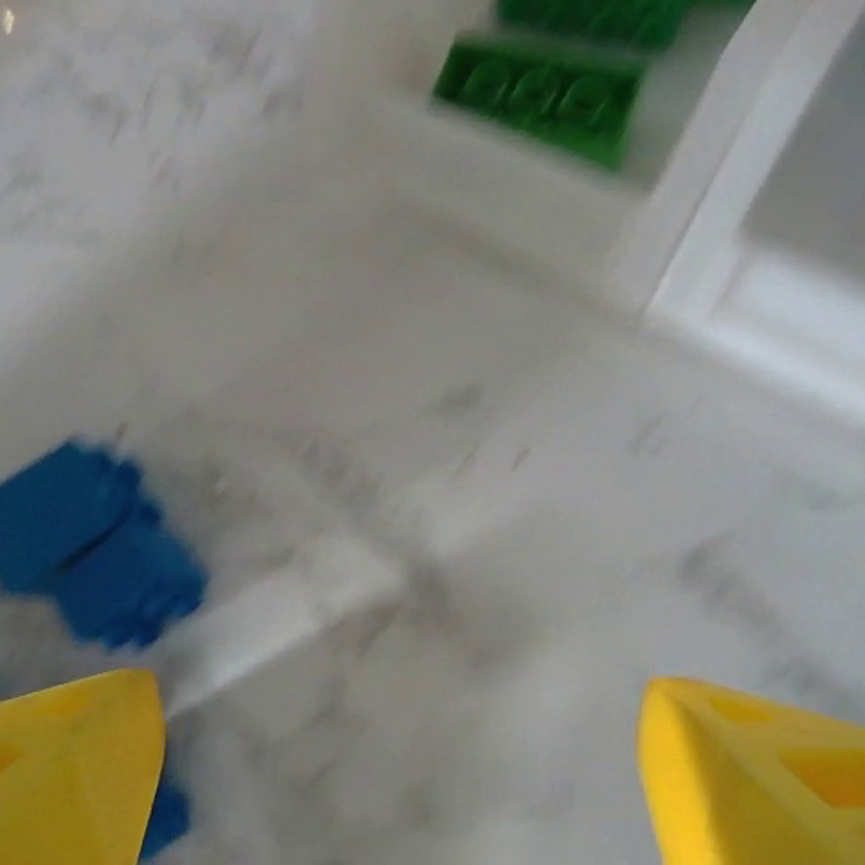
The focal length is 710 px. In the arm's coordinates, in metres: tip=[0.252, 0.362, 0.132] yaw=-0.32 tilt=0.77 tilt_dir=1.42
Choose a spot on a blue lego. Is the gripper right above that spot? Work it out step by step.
Blue lego: pixel (62, 503)
Spot straight below the gripper: (469, 693)
Error right in the image ≈ -0.113 m
Error up in the image ≈ 0.052 m
Image right, in the arm's axes = (cos(yaw), sin(yaw)) = (cos(-0.32), sin(-0.32)) = (0.949, -0.315)
Image up, in the arm's axes = (-sin(yaw), cos(yaw)) = (0.315, 0.949)
Move = error right × image right + error up × image up = -0.113 × (0.949, -0.315) + 0.052 × (0.315, 0.949) = (-0.091, 0.085) m
Goal = tip + move = (0.252, 0.362) + (-0.091, 0.085) = (0.161, 0.447) m
Distance to move = √((-0.091)² + 0.085²) = 0.125 m
Lined up (within 0.02 m)? 0.125 ≥ 0.02, so no
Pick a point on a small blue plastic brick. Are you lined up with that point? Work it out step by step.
Small blue plastic brick: pixel (137, 581)
Spot straight below the gripper: (469, 693)
Error right in the image ≈ -0.088 m
Error up in the image ≈ 0.029 m
Image right, in the arm's axes = (cos(yaw), sin(yaw)) = (cos(-0.32), sin(-0.32)) = (0.949, -0.315)
Image up, in the arm's axes = (-sin(yaw), cos(yaw)) = (0.315, 0.949)
Move = error right × image right + error up × image up = -0.088 × (0.949, -0.315) + 0.029 × (0.315, 0.949) = (-0.074, 0.055) m
Goal = tip + move = (0.252, 0.362) + (-0.074, 0.055) = (0.178, 0.417) m
Distance to move = √((-0.074)² + 0.055²) = 0.092 m
Lined up (within 0.02 m)? 0.092 ≥ 0.02, so no
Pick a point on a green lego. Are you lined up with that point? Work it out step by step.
Green lego: pixel (566, 98)
Spot straight below the gripper: (469, 693)
Error right in the image ≈ 0.038 m
Error up in the image ≈ 0.177 m
Image right, in the arm's axes = (cos(yaw), sin(yaw)) = (cos(-0.32), sin(-0.32)) = (0.949, -0.315)
Image up, in the arm's axes = (-sin(yaw), cos(yaw)) = (0.315, 0.949)
Move = error right × image right + error up × image up = 0.038 × (0.949, -0.315) + 0.177 × (0.315, 0.949) = (0.092, 0.156) m
Goal = tip + move = (0.252, 0.362) + (0.092, 0.156) = (0.344, 0.518) m
Distance to move = √(0.092² + 0.156²) = 0.181 m
Lined up (within 0.02 m)? 0.181 ≥ 0.02, so no
